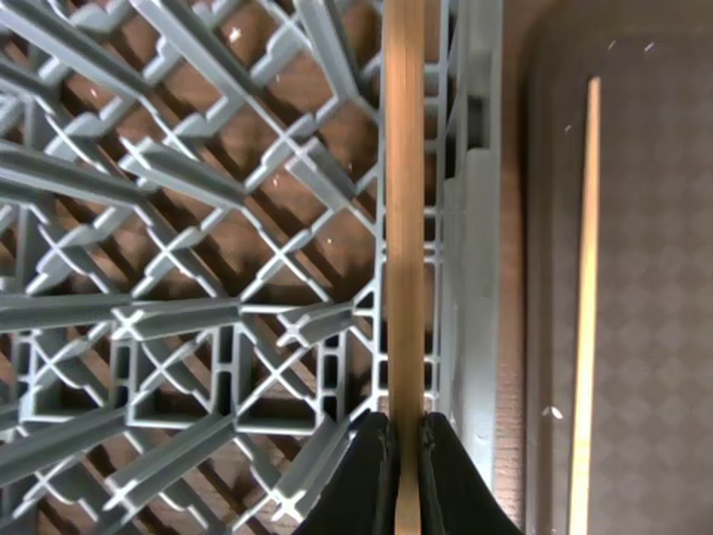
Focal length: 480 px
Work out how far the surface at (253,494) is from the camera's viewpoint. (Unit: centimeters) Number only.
23.5
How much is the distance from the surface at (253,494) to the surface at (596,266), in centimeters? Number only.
19.6
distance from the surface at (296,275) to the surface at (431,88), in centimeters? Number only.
10.9
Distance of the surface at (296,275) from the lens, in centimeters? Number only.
23.1
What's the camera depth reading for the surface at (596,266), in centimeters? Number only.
21.7
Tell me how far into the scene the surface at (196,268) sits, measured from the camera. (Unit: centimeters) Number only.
23.3
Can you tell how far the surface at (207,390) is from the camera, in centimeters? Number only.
23.3
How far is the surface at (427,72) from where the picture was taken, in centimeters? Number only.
22.1
